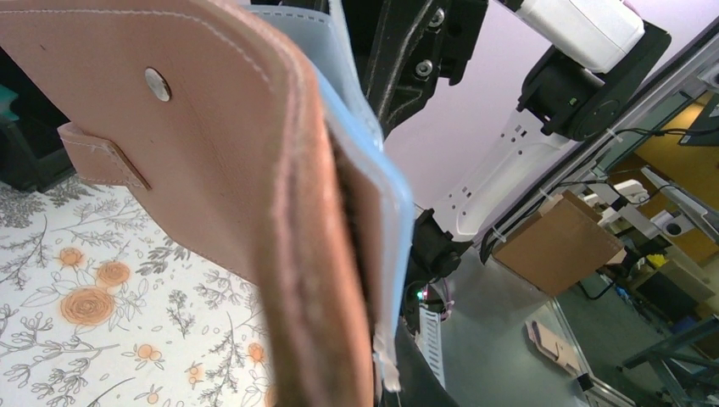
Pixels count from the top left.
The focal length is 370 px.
Question: What would you say the width of the cardboard box at (560, 246) is in millimeters? Leave out the unit.
Answer: 238

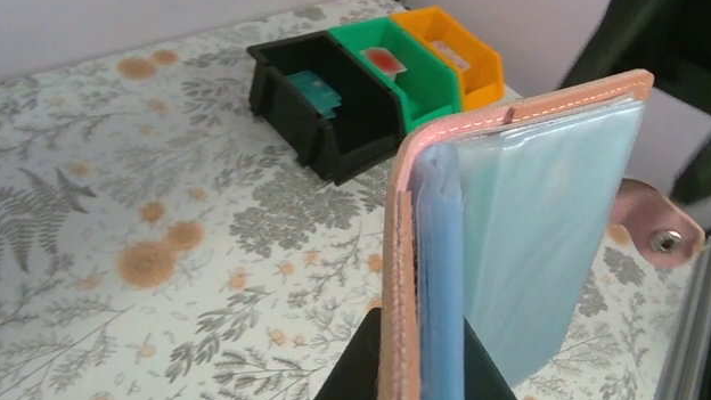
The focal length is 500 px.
Question: What would you say the width of the black bin at (357, 131) is in millimeters? Leave out the unit.
Answer: 129

